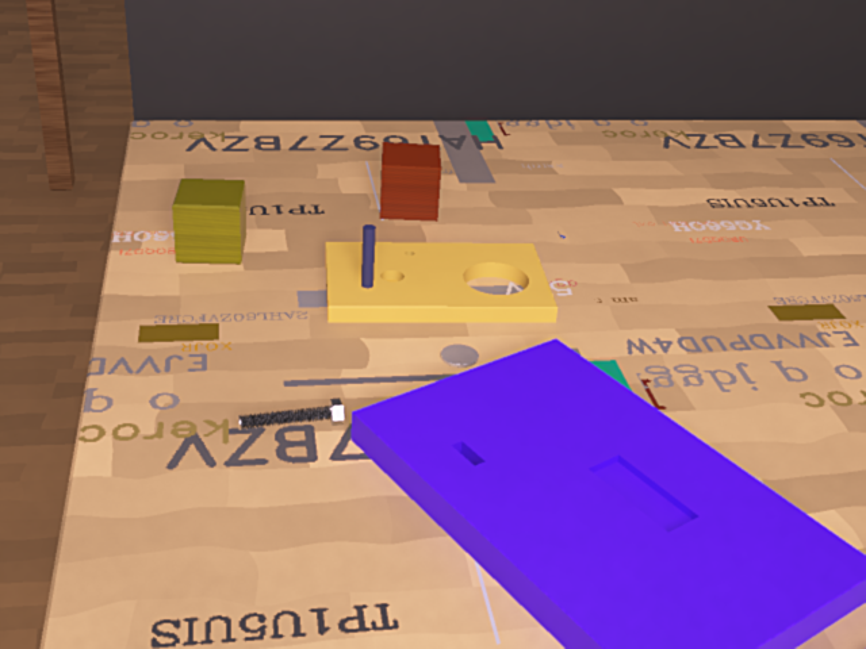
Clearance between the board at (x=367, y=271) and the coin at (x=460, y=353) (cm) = 3
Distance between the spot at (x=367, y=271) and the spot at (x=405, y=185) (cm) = 12
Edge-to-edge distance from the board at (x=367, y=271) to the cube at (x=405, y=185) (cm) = 5
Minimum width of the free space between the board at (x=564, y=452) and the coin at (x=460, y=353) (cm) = 2
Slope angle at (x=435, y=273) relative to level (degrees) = 0
